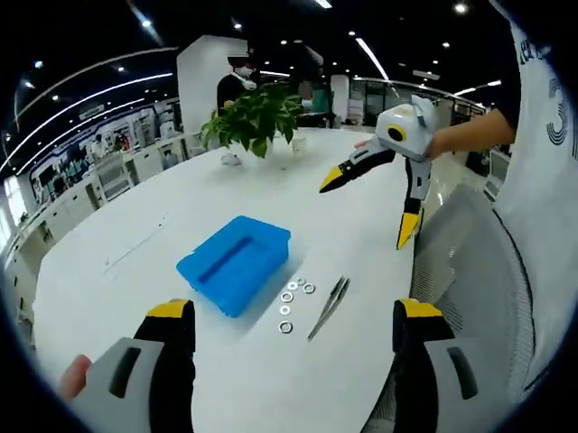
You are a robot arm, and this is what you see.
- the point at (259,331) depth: 0.225 metres
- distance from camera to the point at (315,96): 1.560 metres
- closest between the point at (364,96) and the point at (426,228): the point at (426,228)
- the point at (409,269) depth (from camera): 0.295 metres
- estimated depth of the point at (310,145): 1.065 metres
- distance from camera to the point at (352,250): 0.351 metres
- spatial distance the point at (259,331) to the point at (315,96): 1.894 metres
